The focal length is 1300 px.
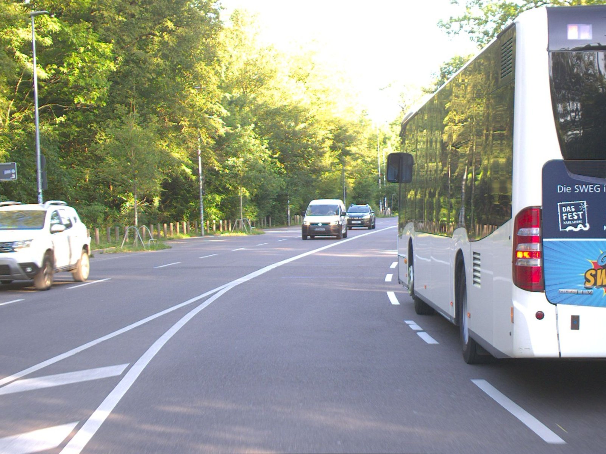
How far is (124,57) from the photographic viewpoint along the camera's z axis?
60770mm

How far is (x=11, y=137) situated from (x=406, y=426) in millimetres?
47024

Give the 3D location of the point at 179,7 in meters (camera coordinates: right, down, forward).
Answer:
(-6.13, -10.82, 64.44)

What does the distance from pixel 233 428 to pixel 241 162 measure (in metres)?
63.9

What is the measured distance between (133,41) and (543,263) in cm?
5557

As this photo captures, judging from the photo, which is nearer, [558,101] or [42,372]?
[558,101]

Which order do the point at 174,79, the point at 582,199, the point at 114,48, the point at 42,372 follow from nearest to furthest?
the point at 582,199
the point at 42,372
the point at 114,48
the point at 174,79

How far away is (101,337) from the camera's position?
51.0 ft

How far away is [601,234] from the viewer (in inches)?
321

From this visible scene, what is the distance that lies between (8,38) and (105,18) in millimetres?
15199

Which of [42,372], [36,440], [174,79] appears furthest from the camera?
[174,79]

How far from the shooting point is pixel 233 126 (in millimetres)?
69410

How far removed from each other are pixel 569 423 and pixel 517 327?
77cm

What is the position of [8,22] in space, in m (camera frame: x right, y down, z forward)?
(-11.20, -7.75, 49.58)

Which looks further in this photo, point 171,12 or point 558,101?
point 171,12

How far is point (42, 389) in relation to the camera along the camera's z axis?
11.2 m

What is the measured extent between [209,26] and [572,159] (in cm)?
5788

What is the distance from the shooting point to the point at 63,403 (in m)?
10.4

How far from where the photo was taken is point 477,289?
11947mm

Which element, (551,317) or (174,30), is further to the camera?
(174,30)

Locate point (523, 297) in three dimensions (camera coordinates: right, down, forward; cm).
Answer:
(152, 49, 896)

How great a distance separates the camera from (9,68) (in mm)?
49553

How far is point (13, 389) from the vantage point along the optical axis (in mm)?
11149
